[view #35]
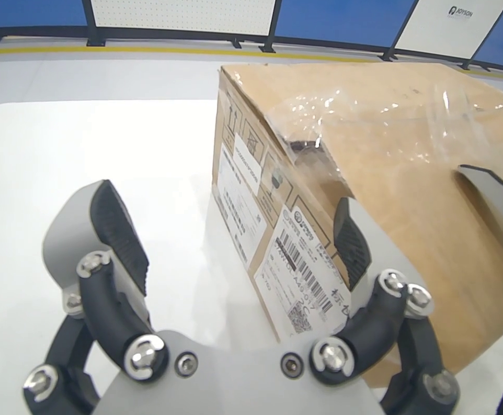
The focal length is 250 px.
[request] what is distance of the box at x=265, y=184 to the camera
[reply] 18.3 cm
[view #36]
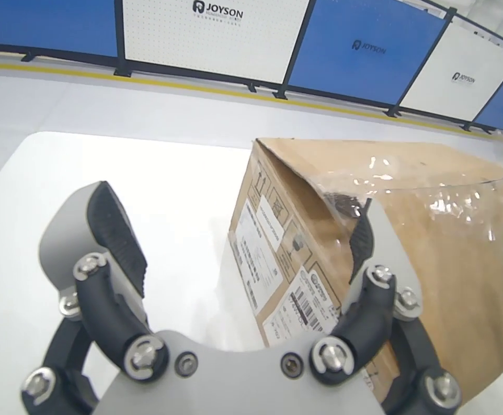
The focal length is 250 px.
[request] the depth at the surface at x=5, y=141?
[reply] 118.1 cm
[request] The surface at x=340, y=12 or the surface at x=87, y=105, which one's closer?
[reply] The surface at x=87, y=105
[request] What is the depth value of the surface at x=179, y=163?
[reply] 44.8 cm
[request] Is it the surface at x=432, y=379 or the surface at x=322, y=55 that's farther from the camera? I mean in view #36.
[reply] The surface at x=322, y=55
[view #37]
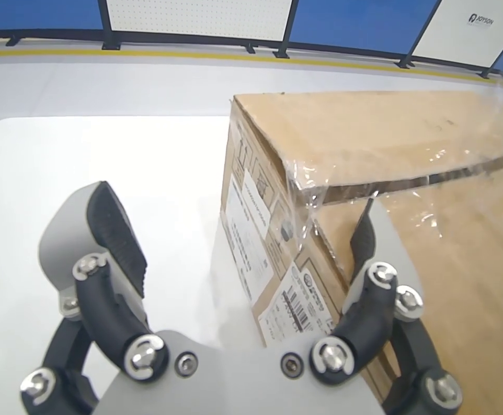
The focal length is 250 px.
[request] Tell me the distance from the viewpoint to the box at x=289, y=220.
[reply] 14.7 cm
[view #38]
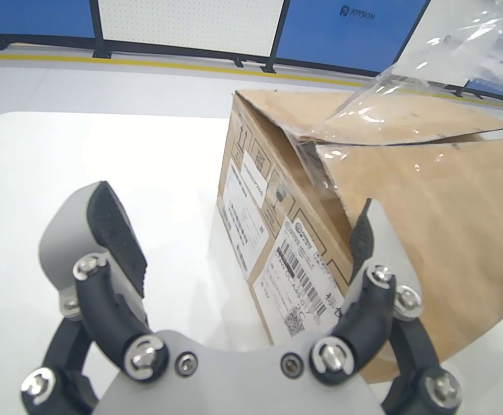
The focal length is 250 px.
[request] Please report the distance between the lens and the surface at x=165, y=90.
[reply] 175.4 cm
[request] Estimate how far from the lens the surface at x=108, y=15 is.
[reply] 169.0 cm
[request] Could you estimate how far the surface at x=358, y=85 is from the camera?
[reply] 269.0 cm
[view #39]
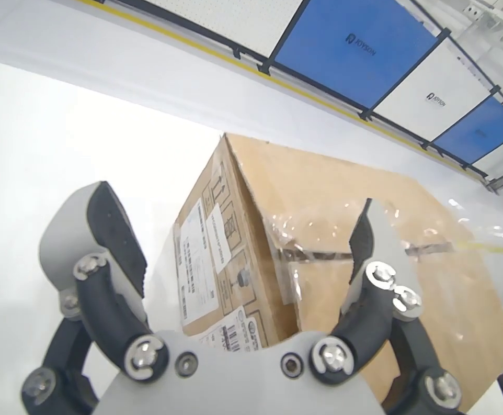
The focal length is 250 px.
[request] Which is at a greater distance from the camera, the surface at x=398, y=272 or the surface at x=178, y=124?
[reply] The surface at x=178, y=124
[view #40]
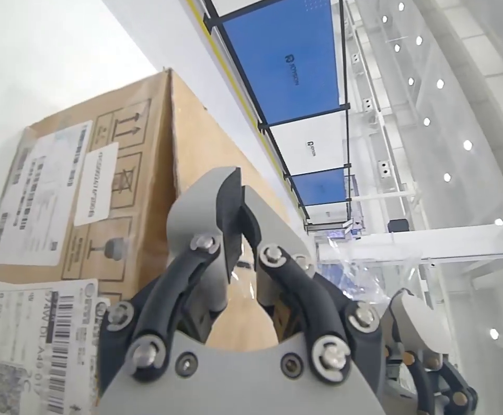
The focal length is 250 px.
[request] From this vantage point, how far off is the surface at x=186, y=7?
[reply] 177.3 cm
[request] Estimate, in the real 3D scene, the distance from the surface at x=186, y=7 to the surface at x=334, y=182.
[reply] 371.6 cm
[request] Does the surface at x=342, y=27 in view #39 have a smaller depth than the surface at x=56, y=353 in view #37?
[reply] No
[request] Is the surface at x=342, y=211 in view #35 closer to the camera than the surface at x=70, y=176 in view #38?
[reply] Yes
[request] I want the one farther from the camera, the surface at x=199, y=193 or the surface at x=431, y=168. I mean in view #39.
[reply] The surface at x=431, y=168
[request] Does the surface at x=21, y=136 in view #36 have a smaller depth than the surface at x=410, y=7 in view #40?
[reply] Yes
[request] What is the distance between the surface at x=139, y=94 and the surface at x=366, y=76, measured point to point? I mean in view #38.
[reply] 251.4 cm
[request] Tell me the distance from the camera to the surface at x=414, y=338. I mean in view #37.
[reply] 7.8 cm
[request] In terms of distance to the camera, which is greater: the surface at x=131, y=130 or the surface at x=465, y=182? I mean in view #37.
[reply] The surface at x=131, y=130
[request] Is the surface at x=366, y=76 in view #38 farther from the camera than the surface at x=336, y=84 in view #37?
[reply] Yes
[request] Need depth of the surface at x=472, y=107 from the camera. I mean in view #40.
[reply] 463.1 cm
